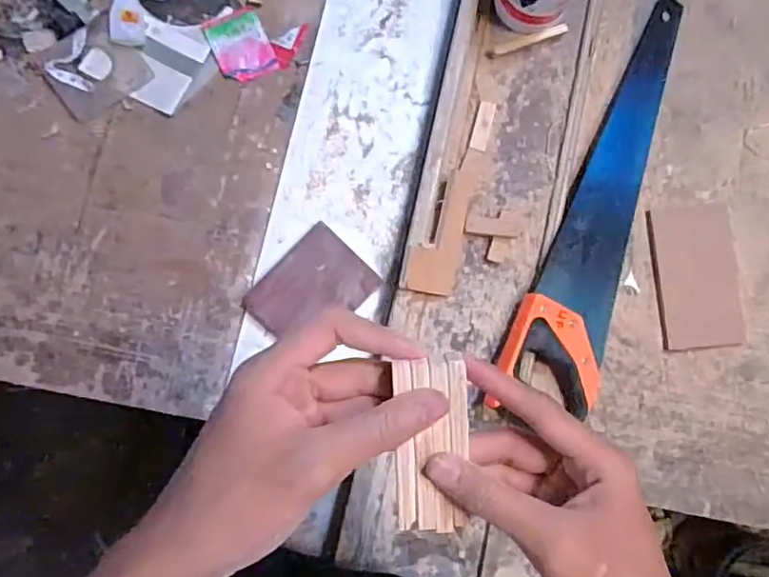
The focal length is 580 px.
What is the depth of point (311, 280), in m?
0.58
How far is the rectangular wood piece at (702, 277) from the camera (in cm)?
64.7
